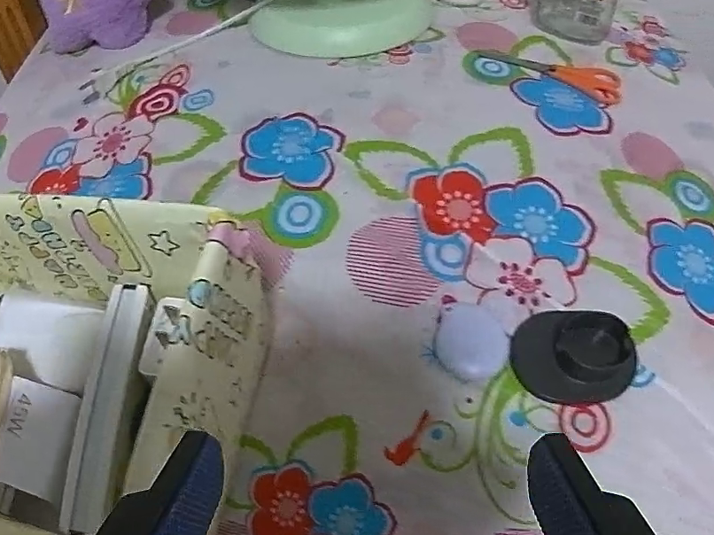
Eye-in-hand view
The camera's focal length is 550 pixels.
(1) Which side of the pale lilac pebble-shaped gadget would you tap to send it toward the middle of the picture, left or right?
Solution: right
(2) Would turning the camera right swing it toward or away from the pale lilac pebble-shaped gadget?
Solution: toward
